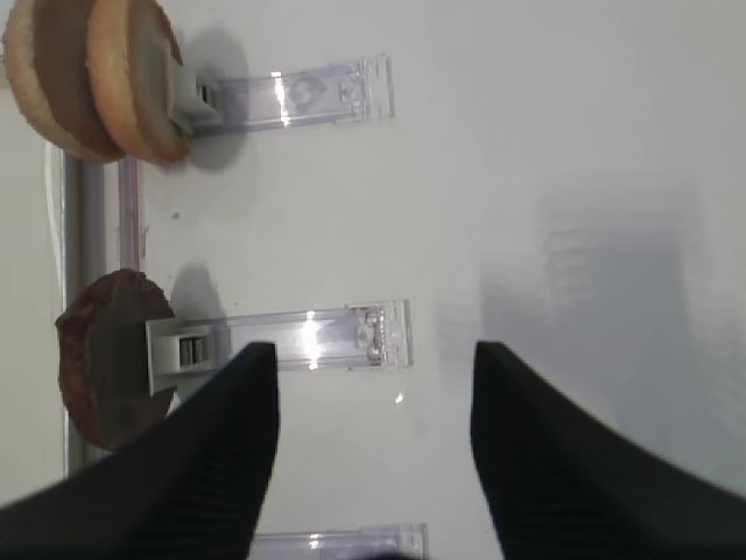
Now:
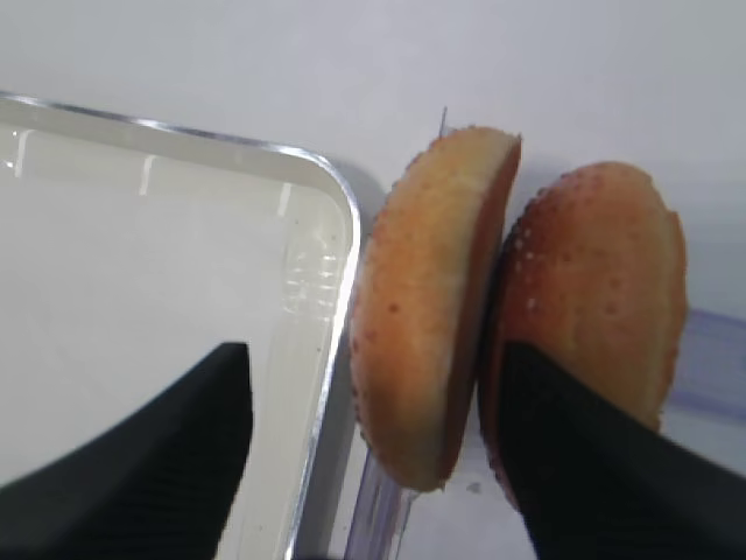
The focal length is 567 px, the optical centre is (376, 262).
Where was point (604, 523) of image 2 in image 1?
on the gripper
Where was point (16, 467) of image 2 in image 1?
out of view
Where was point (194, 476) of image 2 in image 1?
on the gripper
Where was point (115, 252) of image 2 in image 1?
out of view
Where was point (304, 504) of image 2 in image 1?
[77, 255]
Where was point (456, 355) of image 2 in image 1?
[38, 57]
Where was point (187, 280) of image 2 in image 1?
out of view
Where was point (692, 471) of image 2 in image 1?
on the gripper
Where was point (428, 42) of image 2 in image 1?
out of view
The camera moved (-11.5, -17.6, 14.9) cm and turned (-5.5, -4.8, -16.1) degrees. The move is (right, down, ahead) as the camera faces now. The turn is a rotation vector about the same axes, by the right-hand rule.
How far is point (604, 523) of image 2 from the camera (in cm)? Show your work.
Same point in image 1: it moves with the camera, so can't triangulate
Depth ≈ 7.3 cm
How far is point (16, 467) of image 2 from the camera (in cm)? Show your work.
Same point in image 1: out of view, so can't triangulate
Depth ≈ 25.0 cm
